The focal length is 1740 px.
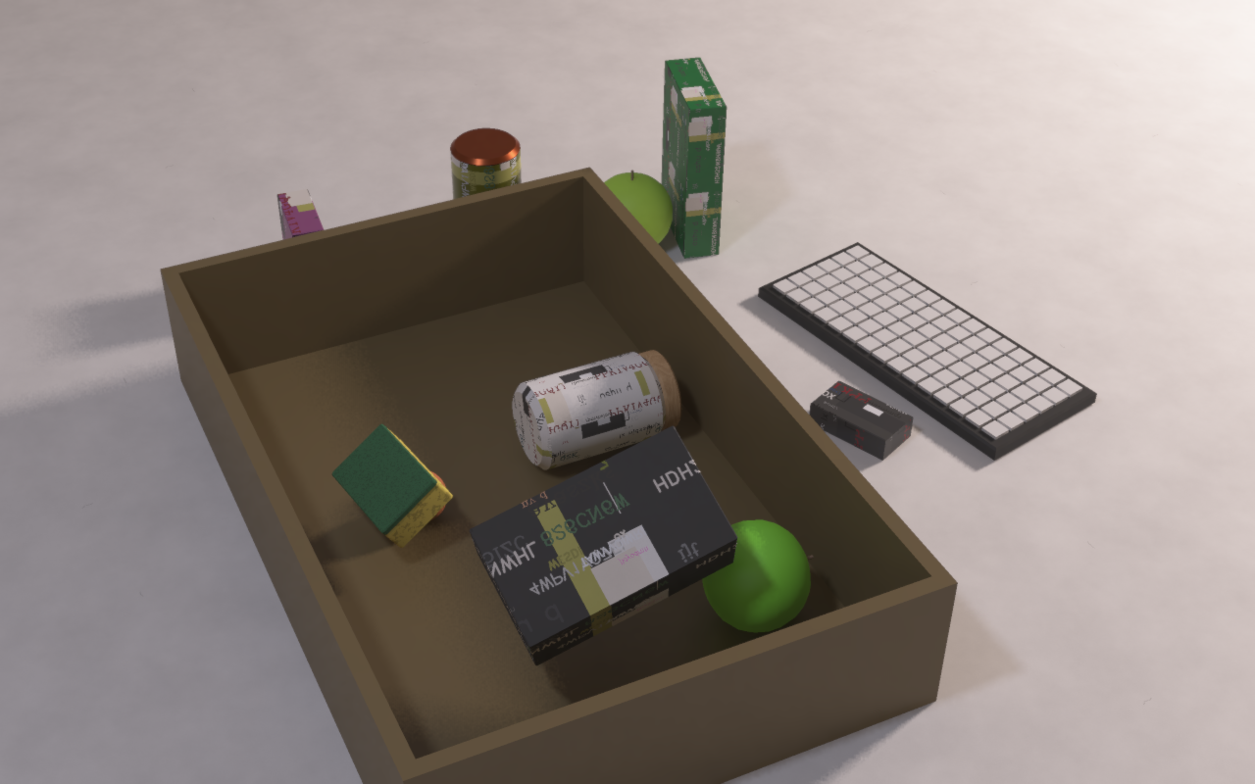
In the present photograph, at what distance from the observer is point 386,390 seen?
1530 mm

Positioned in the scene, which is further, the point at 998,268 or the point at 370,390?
the point at 998,268

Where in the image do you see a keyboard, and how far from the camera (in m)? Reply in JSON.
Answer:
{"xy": [928, 349], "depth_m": 1.563}

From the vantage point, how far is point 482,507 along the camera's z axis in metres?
1.412

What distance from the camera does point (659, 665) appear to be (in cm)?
127.8

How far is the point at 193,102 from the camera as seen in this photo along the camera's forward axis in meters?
1.935

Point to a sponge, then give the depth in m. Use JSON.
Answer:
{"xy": [391, 485], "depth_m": 1.338}

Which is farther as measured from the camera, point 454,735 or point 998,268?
point 998,268

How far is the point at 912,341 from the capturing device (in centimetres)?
157.2

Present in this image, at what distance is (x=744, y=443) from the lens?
4.655 ft

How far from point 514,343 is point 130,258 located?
0.404 m

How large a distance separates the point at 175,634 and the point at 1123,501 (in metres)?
0.764

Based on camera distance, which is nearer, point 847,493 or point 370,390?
point 847,493

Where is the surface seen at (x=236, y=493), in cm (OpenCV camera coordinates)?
(-31.4, 8.2, 139.7)

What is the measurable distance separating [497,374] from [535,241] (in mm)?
143

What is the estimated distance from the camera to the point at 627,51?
204.2cm

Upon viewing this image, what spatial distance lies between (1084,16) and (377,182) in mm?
915

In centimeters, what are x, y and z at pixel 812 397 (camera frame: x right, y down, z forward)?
(16.3, 0.5, 153.4)

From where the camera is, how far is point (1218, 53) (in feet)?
6.747
